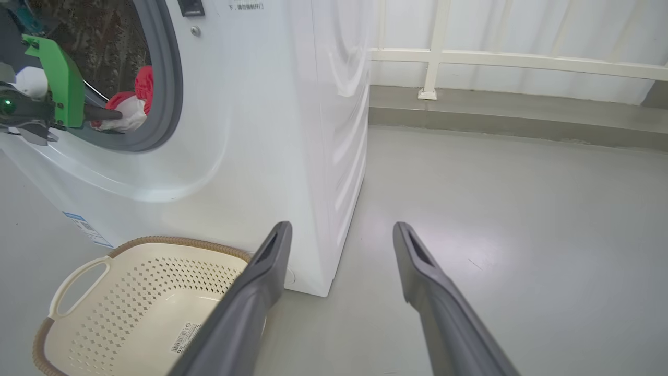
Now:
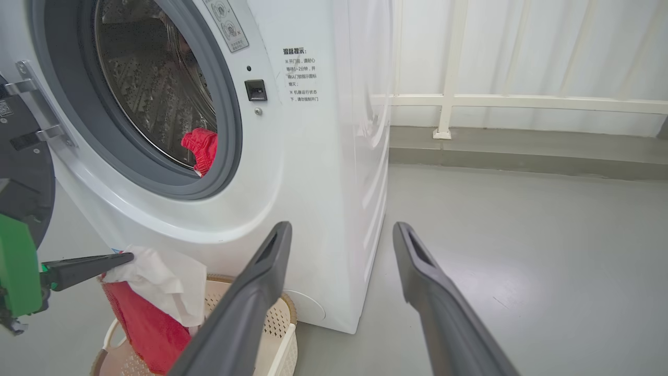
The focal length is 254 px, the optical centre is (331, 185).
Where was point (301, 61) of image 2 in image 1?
out of view
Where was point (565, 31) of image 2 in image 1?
out of view
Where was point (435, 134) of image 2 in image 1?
[420, 95]
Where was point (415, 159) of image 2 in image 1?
[398, 120]
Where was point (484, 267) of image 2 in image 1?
[462, 229]
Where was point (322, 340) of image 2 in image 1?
[291, 303]
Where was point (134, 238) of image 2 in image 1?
[81, 199]
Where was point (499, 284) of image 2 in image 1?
[476, 246]
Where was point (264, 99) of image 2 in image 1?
[200, 13]
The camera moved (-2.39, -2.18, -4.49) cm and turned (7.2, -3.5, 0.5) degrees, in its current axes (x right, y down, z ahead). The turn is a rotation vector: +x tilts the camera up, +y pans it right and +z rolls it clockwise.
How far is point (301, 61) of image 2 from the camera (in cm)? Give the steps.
Match in image 1: out of view, so can't triangulate
Depth by eye ≈ 22.2 cm
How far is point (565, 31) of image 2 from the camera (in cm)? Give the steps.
Match in image 1: out of view, so can't triangulate
Depth by eye ≈ 80.0 cm
